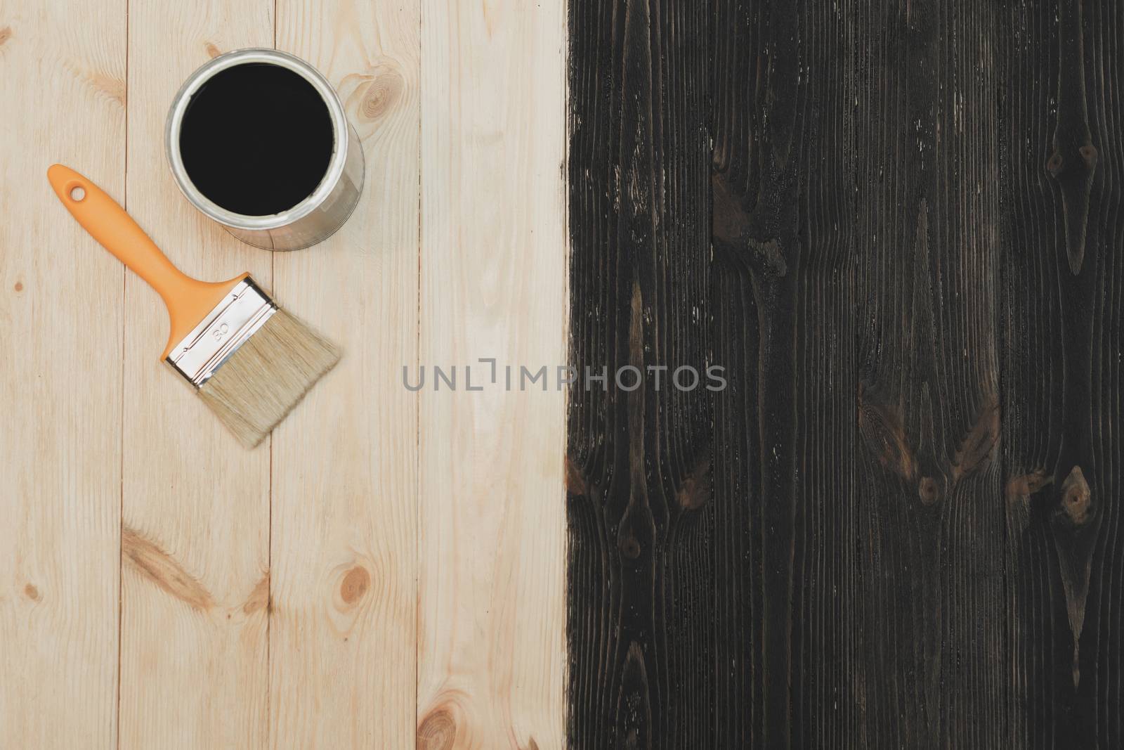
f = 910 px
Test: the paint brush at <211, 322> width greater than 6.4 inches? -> No
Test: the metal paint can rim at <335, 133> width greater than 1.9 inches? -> Yes
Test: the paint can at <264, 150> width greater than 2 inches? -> Yes
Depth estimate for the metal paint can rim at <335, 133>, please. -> It's roughly 52.3 centimetres from the lens.
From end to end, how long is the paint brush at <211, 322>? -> I'd say 21.7 centimetres.
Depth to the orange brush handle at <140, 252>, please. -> Somewhere near 58.3 centimetres.
